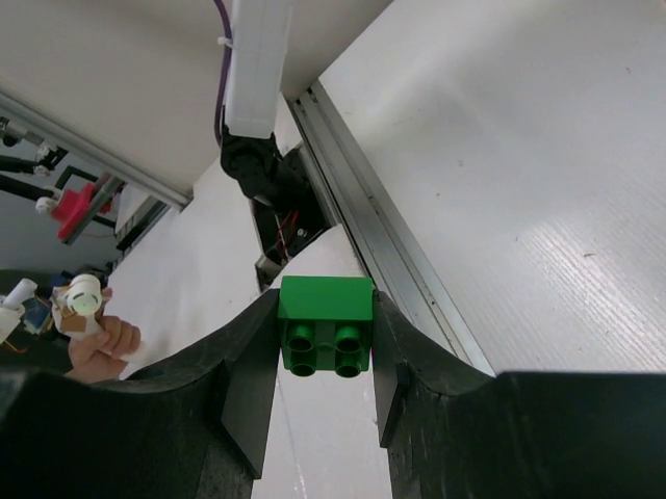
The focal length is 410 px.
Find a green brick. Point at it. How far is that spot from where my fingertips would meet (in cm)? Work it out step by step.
Where the fingertips would meet: pixel (326, 299), depth ≈ 14.9 cm
Green brick: pixel (325, 312), depth ≈ 13.1 cm
Ahead = object depth − fingertip depth = 13.1 − 14.9 = -1.8 cm
Right of the fingertips ≈ 0.0 cm
Down from the fingertips ≈ 0.2 cm
Total distance = √(ahead² + right² + down²) = √((-1.8)² + 0.0² + 0.2²) = 1.8 cm
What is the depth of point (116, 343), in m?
0.554
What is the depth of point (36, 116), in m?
0.658
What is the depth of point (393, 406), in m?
0.082
